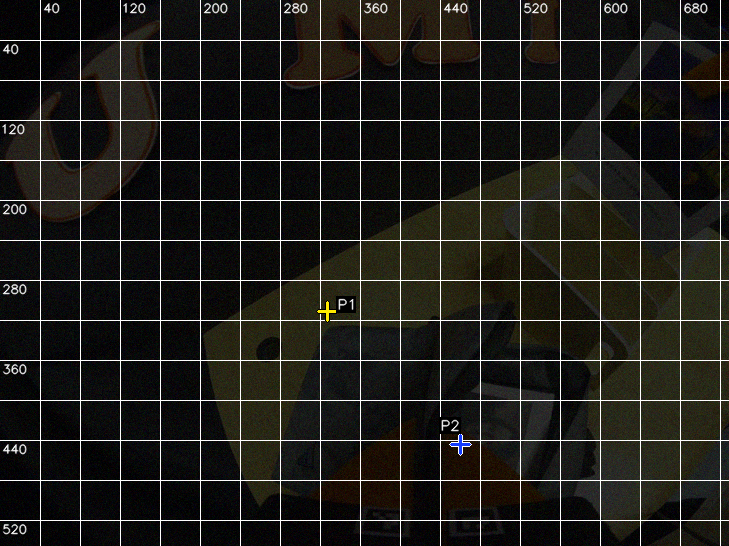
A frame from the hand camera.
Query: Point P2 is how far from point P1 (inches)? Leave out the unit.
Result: 18.7
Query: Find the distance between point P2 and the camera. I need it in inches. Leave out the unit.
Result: 4.0
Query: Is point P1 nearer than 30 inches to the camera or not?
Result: Yep
